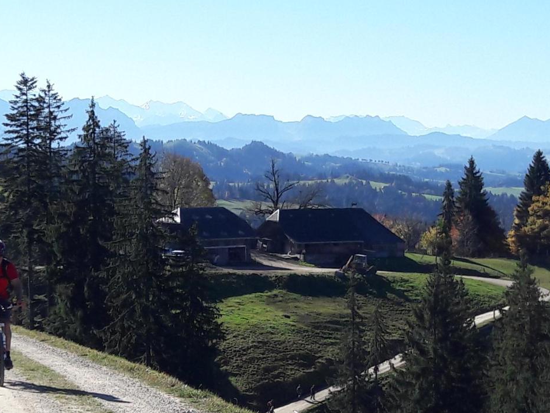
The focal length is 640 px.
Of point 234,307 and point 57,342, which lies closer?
point 57,342

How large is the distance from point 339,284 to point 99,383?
169ft

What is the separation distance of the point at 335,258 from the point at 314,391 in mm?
33653

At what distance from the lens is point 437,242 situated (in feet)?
262

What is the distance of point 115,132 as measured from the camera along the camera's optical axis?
6688 centimetres

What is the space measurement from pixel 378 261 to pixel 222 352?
33872mm

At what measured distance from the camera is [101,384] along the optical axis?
44.0ft

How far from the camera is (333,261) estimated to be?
76.5m

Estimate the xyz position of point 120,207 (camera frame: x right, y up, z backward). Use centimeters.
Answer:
(-829, -4, -3425)

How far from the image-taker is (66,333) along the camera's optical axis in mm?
32542

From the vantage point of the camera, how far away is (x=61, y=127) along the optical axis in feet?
147

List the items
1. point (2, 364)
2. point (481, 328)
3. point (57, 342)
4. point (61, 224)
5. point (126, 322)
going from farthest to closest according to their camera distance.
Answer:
point (481, 328), point (61, 224), point (126, 322), point (57, 342), point (2, 364)

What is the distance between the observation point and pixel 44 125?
41.0m

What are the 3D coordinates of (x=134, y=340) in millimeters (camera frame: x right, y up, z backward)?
(-6237, -5915, -28199)

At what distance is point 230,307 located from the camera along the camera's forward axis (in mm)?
55256

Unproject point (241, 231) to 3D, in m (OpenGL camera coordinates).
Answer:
(-3.83, -2.92, -73.97)

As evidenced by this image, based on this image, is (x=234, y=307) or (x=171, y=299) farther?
(x=234, y=307)

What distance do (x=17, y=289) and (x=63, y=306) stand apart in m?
22.1

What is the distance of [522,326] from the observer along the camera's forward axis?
114ft

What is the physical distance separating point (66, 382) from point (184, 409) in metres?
3.01

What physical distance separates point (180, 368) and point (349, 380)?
32.4 ft

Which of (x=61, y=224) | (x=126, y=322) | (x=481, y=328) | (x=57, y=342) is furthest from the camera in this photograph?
(x=481, y=328)
